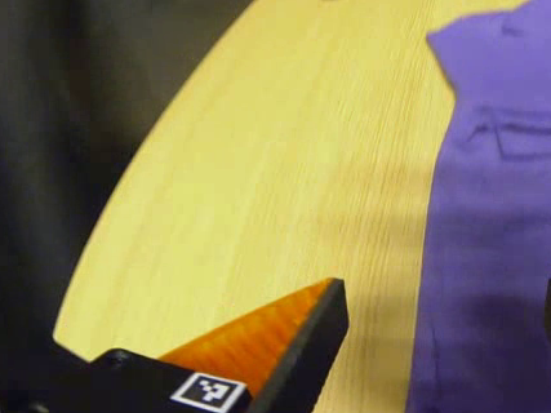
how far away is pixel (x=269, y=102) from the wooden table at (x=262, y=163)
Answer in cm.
Approximately 10.1 cm.
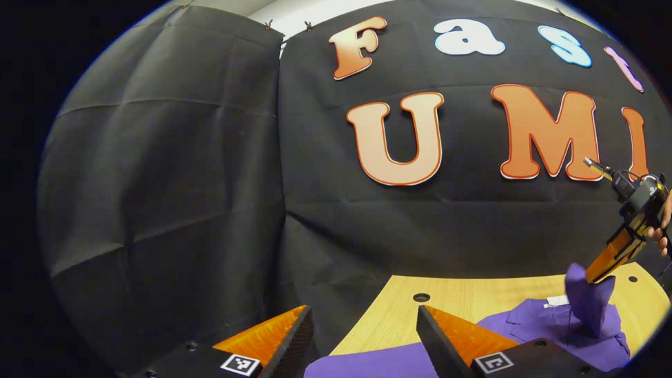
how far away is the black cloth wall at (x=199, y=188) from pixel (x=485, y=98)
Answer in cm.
Approximately 89.4 cm.
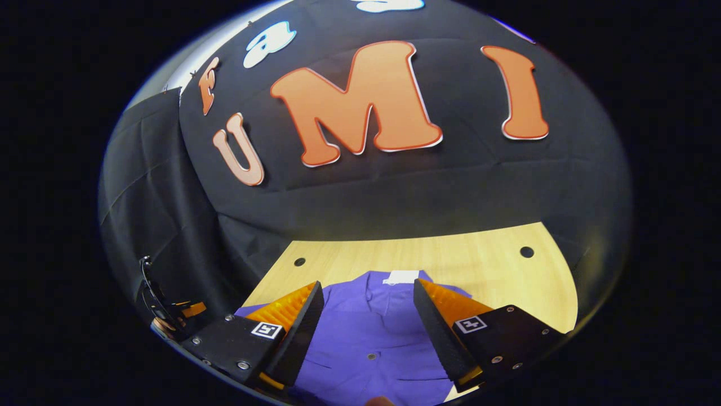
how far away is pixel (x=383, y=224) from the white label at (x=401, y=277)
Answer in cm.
Approximately 20.9 cm.
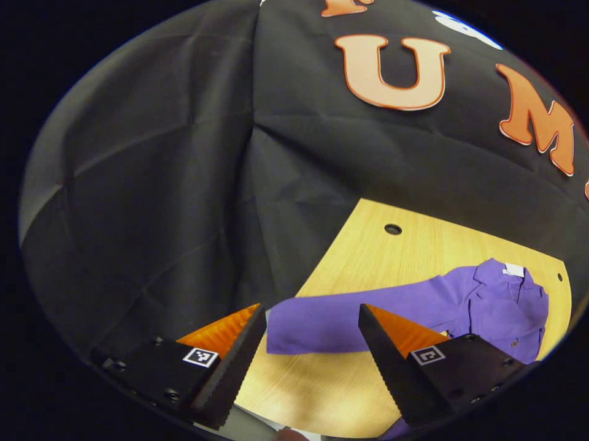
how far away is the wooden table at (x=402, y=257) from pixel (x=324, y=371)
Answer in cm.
Approximately 36.8 cm.
